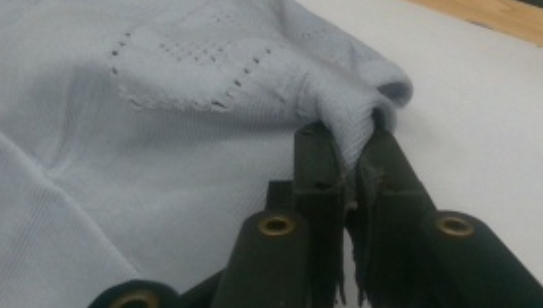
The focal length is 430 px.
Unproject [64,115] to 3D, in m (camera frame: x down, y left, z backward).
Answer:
(-0.015, 0.078, -0.165)

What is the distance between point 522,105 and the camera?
0.912ft

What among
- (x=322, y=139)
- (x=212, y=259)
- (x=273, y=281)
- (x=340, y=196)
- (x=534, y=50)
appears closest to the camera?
(x=273, y=281)

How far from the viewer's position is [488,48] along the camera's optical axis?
0.318 metres

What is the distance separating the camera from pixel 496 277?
0.190 ft

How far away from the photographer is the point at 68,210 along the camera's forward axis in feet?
0.505

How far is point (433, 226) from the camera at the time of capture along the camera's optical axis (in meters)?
0.070

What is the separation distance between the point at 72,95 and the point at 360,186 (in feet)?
0.399

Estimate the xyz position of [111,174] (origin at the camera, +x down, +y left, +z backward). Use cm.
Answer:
(0.7, 5.7, -15.8)

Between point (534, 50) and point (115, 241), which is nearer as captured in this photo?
point (115, 241)

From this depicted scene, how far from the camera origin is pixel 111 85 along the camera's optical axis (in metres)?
0.156

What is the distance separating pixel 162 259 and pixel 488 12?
378 millimetres

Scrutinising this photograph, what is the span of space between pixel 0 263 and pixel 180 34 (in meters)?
0.109

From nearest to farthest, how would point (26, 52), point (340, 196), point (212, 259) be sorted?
point (340, 196) < point (212, 259) < point (26, 52)

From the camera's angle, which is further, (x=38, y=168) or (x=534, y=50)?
(x=534, y=50)

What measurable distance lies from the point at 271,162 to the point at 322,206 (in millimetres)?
57

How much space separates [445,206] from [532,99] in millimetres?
118

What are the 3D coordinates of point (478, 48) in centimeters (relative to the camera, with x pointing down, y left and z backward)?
(-8.1, -16.0, -31.8)

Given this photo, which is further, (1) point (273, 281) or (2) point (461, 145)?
(2) point (461, 145)

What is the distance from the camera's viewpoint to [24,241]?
0.162 m

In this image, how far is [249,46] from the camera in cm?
14.6

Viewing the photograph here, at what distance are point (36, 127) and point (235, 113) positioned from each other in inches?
3.38

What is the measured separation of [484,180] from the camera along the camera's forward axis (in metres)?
0.240
